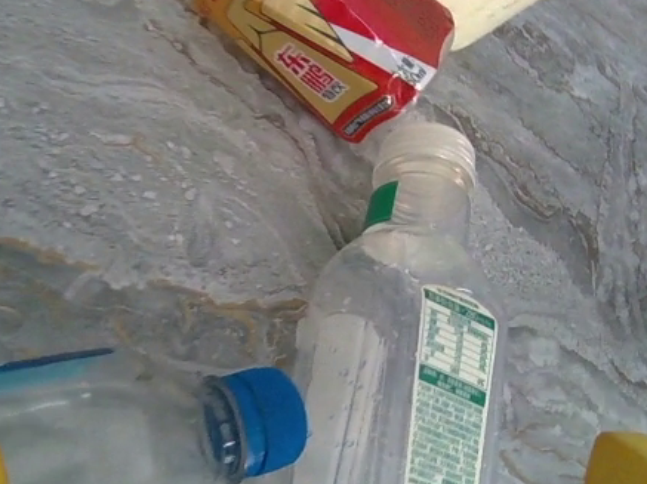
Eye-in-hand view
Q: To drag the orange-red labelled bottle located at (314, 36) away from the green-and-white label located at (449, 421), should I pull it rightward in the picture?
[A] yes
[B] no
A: [B]
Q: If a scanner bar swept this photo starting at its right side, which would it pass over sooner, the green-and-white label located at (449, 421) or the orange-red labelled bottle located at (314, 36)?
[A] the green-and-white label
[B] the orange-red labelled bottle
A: [A]
